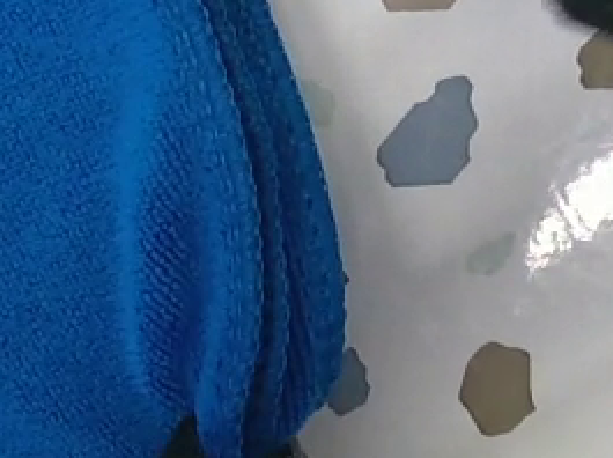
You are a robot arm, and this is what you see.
Prompt: How far is pixel [75, 160] away from pixel [45, 429]? [cm] A rough figure will do. Answer in JSON.
Response: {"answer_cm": 4}

Prompt: Quick one: depth of pixel [56, 38]? [cm] A rough figure will do. Answer in JSON.
Response: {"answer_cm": 13}

Prompt: how far away is pixel [56, 38] from pixel [220, 114]
[cm] A rough figure will do. Answer in JSON.
Response: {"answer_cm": 3}

Prompt: So how far is pixel [197, 170] from pixel [602, 283]? [cm] A rough figure will do. Answer in JSON.
Response: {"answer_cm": 6}

Prompt: How far off is pixel [197, 170] from whoever took this picture? [cm] A rough figure will do. Answer in JSON.
Response: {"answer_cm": 13}

